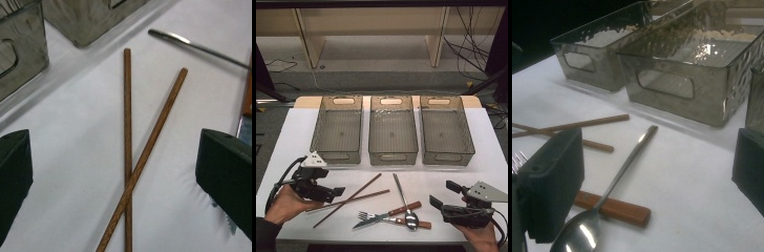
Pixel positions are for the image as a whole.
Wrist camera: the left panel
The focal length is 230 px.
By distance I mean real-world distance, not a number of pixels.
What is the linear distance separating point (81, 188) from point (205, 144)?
0.116m

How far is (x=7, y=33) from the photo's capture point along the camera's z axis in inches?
5.74

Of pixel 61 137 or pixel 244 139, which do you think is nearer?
pixel 61 137

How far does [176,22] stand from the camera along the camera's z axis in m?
0.276

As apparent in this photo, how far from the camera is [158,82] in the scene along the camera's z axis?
23.6 cm

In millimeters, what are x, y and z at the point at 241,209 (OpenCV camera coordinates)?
(37, 27, 80)

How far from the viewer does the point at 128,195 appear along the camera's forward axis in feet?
0.592

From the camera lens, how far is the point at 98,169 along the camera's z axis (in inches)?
7.41

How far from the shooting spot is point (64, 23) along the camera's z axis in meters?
0.219

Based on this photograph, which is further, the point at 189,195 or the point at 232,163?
the point at 189,195

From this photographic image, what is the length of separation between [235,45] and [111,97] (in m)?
0.164

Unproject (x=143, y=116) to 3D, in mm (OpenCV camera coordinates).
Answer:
(15, -9, 217)

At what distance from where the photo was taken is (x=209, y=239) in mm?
185

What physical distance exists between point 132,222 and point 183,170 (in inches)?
2.44

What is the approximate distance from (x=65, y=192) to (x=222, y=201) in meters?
0.123

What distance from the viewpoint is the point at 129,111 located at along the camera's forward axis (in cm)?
21.3
